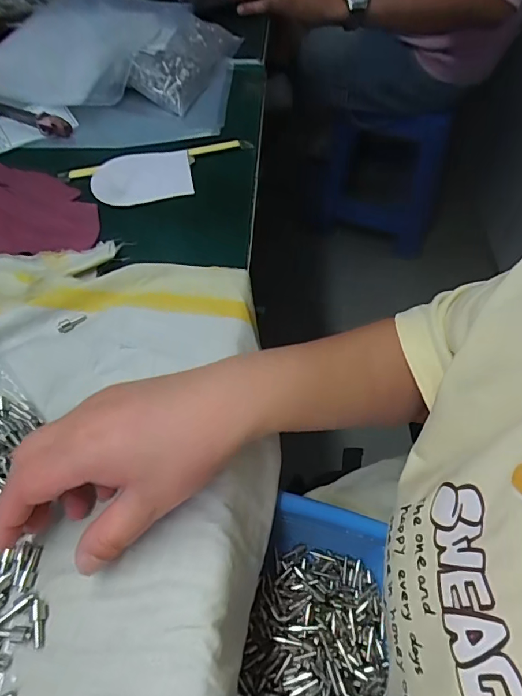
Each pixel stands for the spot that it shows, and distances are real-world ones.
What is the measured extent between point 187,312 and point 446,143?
113.9 cm

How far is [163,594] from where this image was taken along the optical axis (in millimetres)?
246

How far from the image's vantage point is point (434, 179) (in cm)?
133.1

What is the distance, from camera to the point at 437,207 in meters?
1.417

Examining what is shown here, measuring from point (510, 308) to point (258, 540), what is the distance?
0.212 meters

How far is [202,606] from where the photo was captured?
24.5cm

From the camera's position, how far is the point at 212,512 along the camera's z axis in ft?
0.890

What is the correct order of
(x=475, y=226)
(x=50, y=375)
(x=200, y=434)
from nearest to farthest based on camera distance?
(x=200, y=434)
(x=50, y=375)
(x=475, y=226)

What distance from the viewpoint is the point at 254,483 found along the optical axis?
311 millimetres

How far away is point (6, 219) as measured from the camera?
413mm

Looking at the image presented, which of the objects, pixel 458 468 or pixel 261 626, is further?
pixel 261 626

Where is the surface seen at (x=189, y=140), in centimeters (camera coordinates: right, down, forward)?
(-7.7, -22.1, 48.4)

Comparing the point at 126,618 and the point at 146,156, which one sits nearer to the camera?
the point at 126,618

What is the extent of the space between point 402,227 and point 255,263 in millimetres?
506

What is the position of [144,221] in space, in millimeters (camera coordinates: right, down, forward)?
(-111, -120, 433)

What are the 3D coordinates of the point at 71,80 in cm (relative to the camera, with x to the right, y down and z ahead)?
(-22.2, -31.4, 53.4)

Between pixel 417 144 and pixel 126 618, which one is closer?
pixel 126 618

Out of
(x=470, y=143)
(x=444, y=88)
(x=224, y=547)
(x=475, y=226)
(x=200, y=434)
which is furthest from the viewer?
(x=475, y=226)

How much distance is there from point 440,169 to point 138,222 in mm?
1139

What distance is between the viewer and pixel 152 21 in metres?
0.541

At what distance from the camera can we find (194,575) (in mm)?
251

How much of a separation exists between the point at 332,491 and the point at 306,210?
4.707ft

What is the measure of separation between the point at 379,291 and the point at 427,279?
6.86 inches
